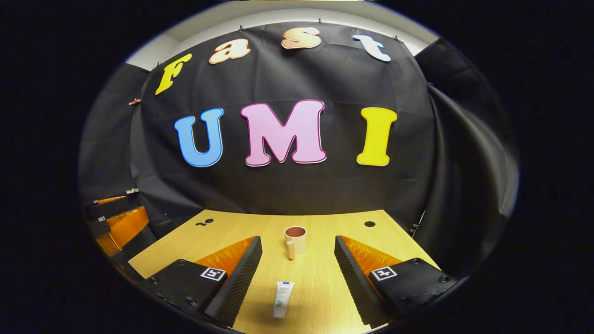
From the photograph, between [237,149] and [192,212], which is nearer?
[237,149]

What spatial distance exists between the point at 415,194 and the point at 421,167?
18.1 cm

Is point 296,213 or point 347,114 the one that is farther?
point 296,213

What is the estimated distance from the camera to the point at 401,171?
2.074ft

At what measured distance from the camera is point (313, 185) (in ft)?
2.28

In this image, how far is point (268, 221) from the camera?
2.412ft

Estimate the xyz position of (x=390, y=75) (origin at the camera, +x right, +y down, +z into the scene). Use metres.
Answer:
(0.469, -0.549, 0.488)

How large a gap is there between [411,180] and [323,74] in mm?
754

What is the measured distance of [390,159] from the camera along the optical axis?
24.36 inches

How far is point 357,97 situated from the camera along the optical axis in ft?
1.79

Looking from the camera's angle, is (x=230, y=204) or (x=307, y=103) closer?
(x=307, y=103)

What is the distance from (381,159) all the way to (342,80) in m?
0.45

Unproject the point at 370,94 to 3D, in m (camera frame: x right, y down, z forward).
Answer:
(0.332, -0.396, 0.535)

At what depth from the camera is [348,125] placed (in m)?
0.59

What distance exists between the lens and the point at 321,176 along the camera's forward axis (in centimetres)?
67.7

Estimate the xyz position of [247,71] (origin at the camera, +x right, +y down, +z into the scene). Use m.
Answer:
(-0.238, -0.539, 0.527)

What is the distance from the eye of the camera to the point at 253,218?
2.523 ft

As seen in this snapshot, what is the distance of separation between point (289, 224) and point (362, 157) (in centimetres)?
50.6

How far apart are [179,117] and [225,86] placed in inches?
12.15

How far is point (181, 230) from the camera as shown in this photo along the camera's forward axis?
550 millimetres

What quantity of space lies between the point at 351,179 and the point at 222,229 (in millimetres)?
700
